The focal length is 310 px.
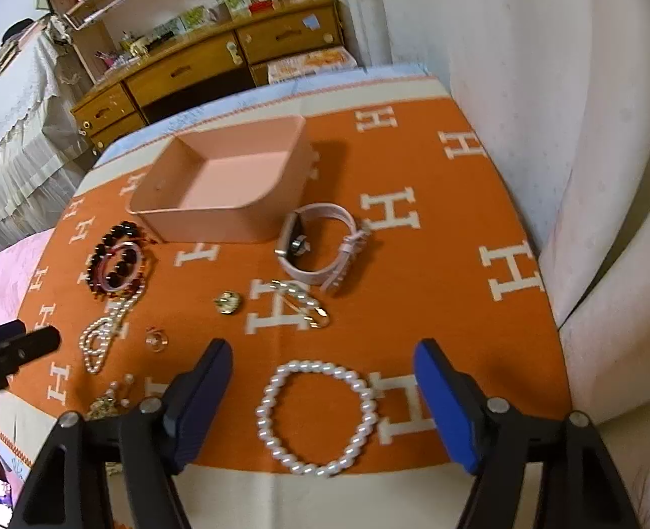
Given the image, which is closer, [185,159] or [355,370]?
[355,370]

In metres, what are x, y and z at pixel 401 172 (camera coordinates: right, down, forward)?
(0.071, -0.085, 0.272)

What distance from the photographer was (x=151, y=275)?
0.269 meters

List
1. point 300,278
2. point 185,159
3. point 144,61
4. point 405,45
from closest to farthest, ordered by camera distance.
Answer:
point 300,278 → point 185,159 → point 405,45 → point 144,61

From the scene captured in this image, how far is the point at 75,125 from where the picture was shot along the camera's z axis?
0.983 metres

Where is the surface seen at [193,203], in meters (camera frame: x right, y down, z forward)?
(-0.144, -0.066, 0.310)

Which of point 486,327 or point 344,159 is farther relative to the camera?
point 344,159

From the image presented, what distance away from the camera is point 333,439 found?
162mm

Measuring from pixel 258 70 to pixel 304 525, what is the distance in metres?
1.186

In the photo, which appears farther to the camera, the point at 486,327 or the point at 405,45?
the point at 405,45

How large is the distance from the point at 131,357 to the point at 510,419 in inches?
10.75

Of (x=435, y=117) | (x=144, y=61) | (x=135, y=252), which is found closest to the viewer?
(x=135, y=252)

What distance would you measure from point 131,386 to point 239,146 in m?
0.269

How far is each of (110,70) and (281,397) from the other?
1.693m

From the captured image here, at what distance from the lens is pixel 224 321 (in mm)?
224

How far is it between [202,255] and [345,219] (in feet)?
0.440

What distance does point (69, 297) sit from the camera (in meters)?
0.287

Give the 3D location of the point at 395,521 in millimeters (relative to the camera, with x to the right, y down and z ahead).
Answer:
(40, 146, 126)

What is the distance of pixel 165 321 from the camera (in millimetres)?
235

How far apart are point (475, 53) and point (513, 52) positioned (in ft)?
0.206

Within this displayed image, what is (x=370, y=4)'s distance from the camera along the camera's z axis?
0.506m

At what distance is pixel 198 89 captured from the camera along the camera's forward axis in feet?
3.345

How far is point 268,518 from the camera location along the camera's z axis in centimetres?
13.8
